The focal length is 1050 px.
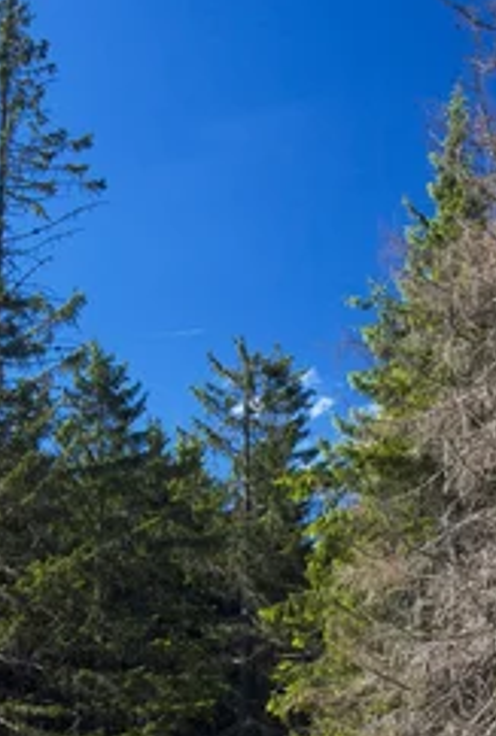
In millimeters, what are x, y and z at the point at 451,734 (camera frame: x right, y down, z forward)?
(3028, 5431, 14867)

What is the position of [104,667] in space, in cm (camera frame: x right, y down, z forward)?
(-438, 912, 3120)

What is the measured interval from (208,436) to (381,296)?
18.3 m

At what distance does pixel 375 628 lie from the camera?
17.3m

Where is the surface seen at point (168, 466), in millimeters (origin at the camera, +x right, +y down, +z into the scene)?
(-2991, 3805, 39857)

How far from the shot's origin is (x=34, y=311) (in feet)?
68.6

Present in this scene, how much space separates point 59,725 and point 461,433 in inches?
827

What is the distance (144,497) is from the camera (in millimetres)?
35309

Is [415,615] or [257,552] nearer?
[415,615]

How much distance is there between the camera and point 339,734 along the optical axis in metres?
21.4

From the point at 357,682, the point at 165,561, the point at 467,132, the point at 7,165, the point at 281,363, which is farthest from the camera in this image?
the point at 281,363

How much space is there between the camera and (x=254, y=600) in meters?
38.3

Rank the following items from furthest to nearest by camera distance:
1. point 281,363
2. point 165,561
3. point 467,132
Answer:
point 281,363
point 165,561
point 467,132

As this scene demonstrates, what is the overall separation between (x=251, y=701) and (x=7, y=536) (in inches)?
849

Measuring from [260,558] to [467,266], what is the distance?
25.0 m

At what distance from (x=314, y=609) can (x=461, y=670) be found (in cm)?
1234

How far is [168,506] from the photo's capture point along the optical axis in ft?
124

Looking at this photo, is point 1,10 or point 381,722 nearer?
point 381,722

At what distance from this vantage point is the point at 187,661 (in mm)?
31564

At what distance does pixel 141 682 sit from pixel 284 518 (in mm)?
18622

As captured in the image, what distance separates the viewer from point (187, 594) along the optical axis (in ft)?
132

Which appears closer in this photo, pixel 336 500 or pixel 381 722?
pixel 381 722

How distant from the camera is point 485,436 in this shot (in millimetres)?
13074
